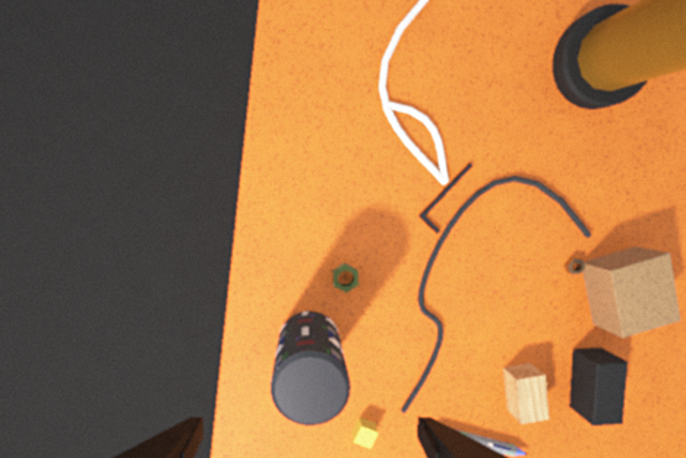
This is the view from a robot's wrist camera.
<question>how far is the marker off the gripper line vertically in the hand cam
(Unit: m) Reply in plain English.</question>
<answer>The up/down move of the end effector in its own frame that lines it up with the marker is 0.18 m down.</answer>
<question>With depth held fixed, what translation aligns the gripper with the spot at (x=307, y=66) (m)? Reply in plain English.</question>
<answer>The planar move that aligns the end effector with the spot at (x=307, y=66) is 0.00 m left and 0.22 m up.</answer>
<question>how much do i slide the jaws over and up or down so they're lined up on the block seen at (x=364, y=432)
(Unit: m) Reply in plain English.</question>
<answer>The horizontal and vertical correction to target the block seen at (x=364, y=432) is 0.06 m right and 0.16 m down.</answer>
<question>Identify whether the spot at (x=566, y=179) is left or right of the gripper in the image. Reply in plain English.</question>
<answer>With the gripper as reference, the spot at (x=566, y=179) sits to the right.</answer>
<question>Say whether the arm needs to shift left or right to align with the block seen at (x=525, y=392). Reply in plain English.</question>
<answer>Measured against the claw, the block seen at (x=525, y=392) lies right.</answer>
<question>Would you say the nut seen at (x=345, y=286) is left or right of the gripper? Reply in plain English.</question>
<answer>Aligning the TCP with the nut seen at (x=345, y=286) requires a shift to the right.</answer>
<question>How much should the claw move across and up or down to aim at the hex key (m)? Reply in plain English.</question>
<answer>To line the gripper up with the hex key, it should move 0.13 m right and 0.09 m up.</answer>
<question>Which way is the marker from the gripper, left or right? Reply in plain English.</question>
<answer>The side of the gripper that the marker is on is the right.</answer>
